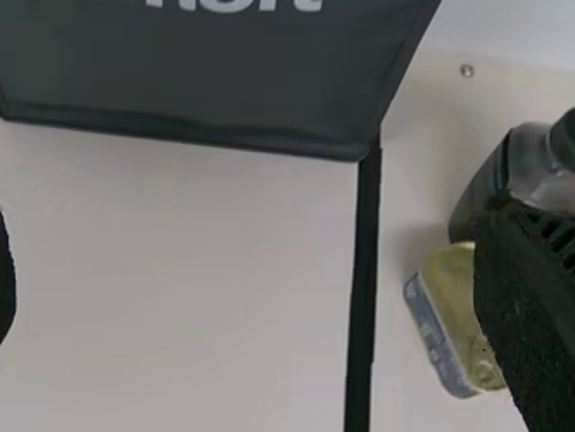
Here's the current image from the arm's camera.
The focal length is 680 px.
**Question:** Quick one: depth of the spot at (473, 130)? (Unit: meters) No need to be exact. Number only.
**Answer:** 0.58

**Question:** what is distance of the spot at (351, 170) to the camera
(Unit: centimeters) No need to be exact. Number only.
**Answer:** 55

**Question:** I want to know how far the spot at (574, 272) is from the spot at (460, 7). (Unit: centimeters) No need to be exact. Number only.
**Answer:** 52

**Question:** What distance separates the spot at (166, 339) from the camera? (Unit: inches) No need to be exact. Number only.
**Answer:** 19

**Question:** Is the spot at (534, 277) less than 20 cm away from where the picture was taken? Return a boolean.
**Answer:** True

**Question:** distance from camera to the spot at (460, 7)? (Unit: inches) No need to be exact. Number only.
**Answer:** 22

